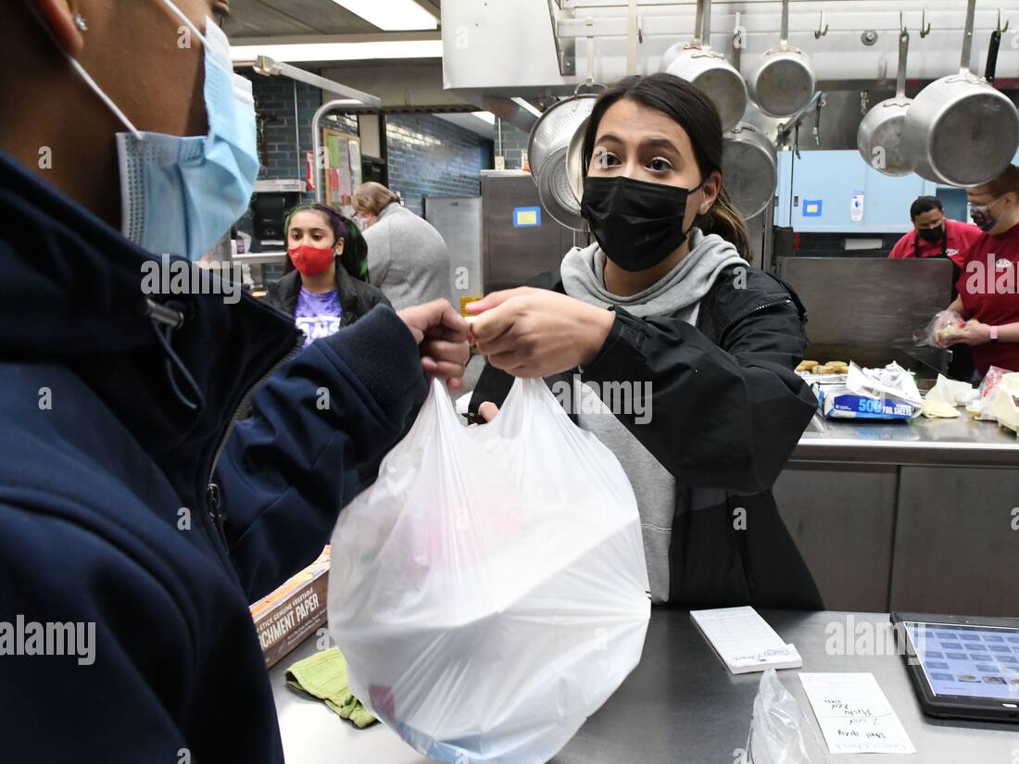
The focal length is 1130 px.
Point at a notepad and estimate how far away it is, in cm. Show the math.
Location: (745, 640)
Edges: (690, 612), (799, 666)
Span in the image = √((799 − 690)² + (666 − 612)²) = 122 px
Actual span ≈ 14.4 cm
Depth = focal length × actual span / span in the image = 1130 × 14.4 / 122 = 133.4 cm
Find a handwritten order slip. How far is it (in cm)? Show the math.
Location: (855, 713)
Edges: (799, 673), (914, 752)
Span in the image = √((914 − 799)² + (752 − 673)²) = 140 px
Actual span ≈ 14.5 cm
Depth = focal length × actual span / span in the image = 1130 × 14.5 / 140 = 117.0 cm
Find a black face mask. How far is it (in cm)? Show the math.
Location: (635, 219)
Edges: (582, 196), (685, 240)
Span in the image = √((685 − 582)² + (240 − 196)²) = 112 px
Actual span ≈ 15.3 cm
Depth = focal length × actual span / span in the image = 1130 × 15.3 / 112 = 154.4 cm
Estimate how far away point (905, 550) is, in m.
2.28
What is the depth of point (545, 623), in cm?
98.6
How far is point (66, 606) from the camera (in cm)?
65.5
